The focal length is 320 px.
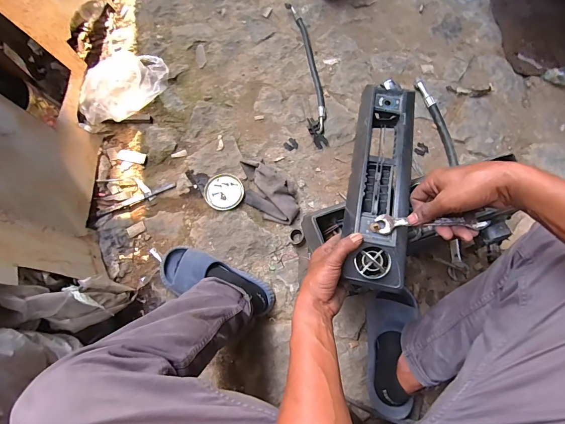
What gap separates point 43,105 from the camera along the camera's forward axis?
0.846 m

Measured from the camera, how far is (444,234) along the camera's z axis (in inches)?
16.88

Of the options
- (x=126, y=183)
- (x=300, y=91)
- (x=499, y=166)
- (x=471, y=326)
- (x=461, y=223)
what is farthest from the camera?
(x=300, y=91)

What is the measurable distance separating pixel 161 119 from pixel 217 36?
0.348 metres

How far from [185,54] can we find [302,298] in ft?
3.037

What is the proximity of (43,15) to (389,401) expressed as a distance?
124.4cm

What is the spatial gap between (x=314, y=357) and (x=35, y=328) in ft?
1.878

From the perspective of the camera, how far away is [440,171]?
1.384 feet

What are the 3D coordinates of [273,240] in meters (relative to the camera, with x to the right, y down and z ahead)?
(-0.025, 0.077, 0.853)

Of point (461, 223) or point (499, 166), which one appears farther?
point (461, 223)

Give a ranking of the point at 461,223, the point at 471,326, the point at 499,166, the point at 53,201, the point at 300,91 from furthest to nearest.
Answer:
the point at 300,91
the point at 53,201
the point at 471,326
the point at 461,223
the point at 499,166

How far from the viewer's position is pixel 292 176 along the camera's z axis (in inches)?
35.85

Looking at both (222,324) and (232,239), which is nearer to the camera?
(222,324)

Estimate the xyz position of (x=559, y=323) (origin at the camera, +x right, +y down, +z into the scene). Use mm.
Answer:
(342, 138, 396)

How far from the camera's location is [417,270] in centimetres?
84.2

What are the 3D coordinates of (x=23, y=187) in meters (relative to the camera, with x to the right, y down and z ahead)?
(-0.553, -0.053, 0.685)

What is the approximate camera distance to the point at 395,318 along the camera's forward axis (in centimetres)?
71.9

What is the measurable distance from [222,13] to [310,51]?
0.338m

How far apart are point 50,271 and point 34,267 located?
2.9 centimetres

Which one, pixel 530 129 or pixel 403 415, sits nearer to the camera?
pixel 403 415

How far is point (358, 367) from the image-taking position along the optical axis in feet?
2.433

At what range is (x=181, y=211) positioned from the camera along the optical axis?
0.881 m

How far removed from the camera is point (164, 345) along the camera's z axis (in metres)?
0.432
